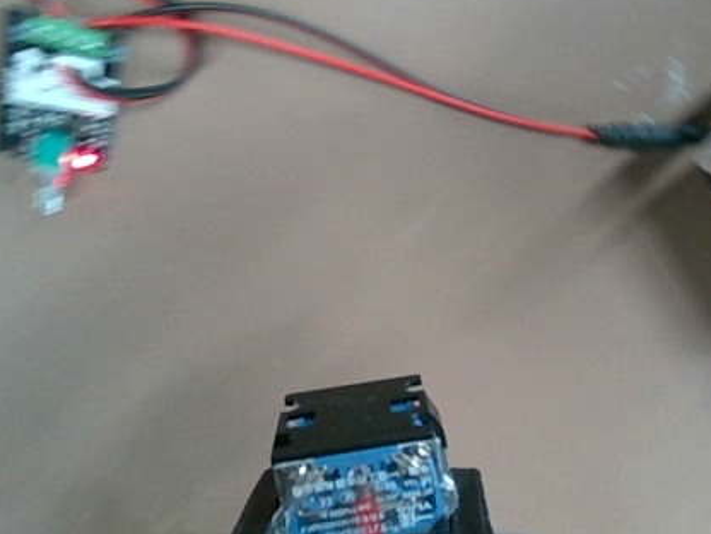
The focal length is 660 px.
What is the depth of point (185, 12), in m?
0.23
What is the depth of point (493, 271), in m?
0.29
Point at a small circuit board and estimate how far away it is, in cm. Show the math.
Pixel: (53, 124)
Opposite edges: (43, 212), (67, 17)
Apparent size = sqrt((67 - 43)**2 + (212 - 17)**2) = 196 px
Real size ~ 6.8 cm
Distance = focal length * real size / apparent size = 660 * 6.8 / 196 = 22.9 cm
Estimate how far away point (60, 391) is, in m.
0.26
